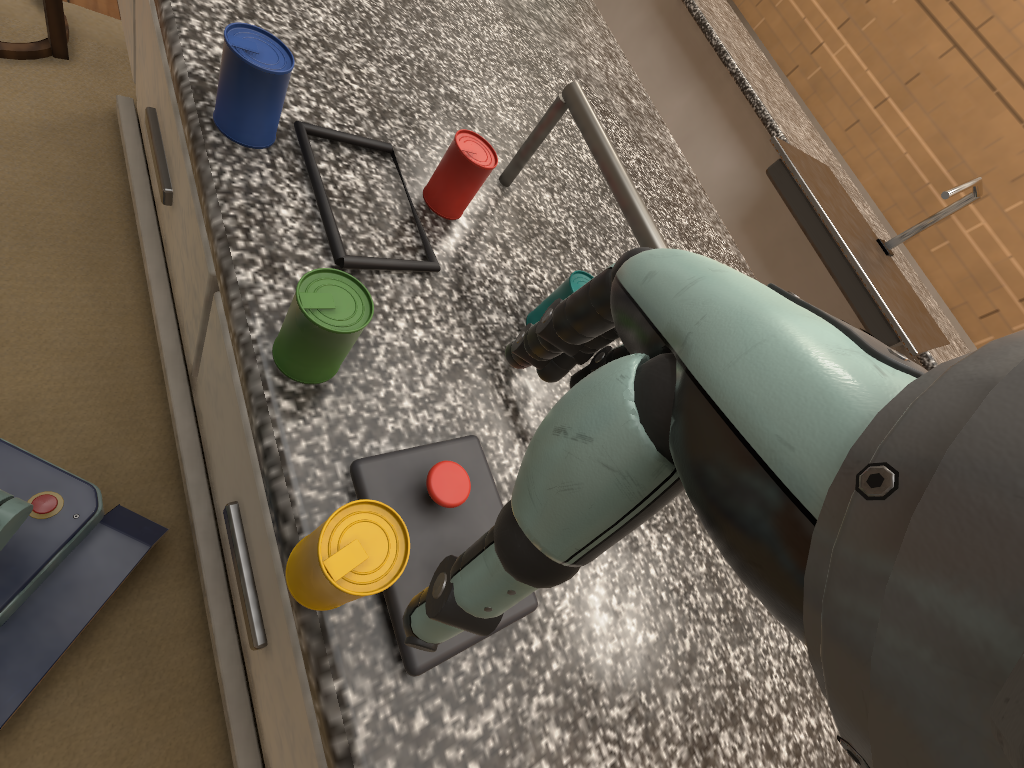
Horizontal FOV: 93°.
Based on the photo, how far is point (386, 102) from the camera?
2.153 ft

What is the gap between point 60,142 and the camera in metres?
1.29

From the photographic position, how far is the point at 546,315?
179mm

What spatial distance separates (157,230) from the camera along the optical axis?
1274 millimetres

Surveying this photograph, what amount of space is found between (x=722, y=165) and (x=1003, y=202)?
112.5cm

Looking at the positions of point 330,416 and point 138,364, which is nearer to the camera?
point 330,416

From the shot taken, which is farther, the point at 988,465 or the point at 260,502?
the point at 260,502

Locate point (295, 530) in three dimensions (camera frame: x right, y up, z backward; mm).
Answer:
(-164, -111, -367)

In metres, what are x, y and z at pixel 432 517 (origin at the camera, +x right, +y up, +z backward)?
(-0.067, -0.112, -0.408)

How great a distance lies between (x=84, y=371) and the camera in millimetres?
1101

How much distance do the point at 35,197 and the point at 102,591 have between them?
1.00m

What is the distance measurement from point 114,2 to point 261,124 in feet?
6.05

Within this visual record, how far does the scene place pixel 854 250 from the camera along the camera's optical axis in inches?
66.03

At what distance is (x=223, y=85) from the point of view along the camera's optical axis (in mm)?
450

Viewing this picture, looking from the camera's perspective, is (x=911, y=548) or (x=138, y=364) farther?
(x=138, y=364)

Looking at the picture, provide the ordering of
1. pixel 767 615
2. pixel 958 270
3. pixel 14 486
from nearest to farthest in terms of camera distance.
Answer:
1. pixel 767 615
2. pixel 14 486
3. pixel 958 270

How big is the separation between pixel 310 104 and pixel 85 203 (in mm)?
1120

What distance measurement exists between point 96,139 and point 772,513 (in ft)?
6.21

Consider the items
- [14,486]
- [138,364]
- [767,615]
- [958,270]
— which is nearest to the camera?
[767,615]

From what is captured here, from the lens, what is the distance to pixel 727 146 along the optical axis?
2.19 metres

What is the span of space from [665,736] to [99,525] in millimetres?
1021

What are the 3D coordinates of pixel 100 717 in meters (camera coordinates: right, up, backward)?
(-0.751, -0.608, -0.884)

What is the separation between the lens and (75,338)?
1.12 metres
